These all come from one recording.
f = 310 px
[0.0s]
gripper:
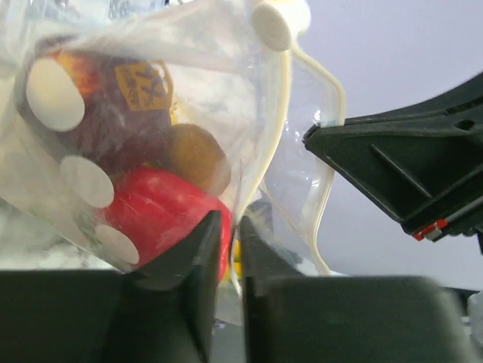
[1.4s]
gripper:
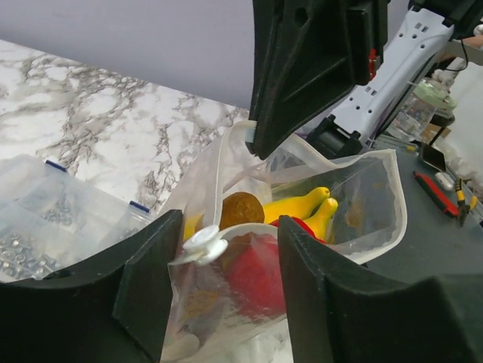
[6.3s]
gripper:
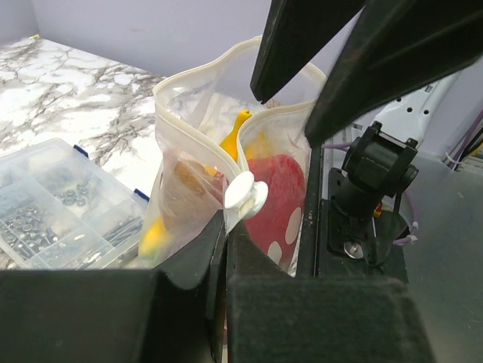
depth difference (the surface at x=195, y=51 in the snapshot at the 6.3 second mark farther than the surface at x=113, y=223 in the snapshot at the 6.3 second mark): 33.0 cm
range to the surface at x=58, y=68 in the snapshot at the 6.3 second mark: 64.3 cm
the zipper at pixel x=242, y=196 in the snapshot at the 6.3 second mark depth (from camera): 11.4 cm
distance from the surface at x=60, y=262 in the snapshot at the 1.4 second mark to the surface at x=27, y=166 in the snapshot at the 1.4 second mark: 12.5 cm
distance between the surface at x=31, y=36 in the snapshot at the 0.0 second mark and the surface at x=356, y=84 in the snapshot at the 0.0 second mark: 59.5 cm
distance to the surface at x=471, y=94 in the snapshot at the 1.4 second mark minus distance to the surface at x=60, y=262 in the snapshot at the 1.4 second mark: 205.4 cm
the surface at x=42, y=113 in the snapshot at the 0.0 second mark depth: 14.7 cm
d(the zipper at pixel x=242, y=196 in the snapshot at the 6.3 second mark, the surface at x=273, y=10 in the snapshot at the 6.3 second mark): 8.3 cm
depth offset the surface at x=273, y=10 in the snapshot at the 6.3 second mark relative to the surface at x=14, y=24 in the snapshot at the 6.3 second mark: -56.3 cm
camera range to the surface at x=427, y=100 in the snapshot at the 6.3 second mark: 36.2 cm
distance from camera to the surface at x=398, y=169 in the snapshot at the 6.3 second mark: 37.8 cm
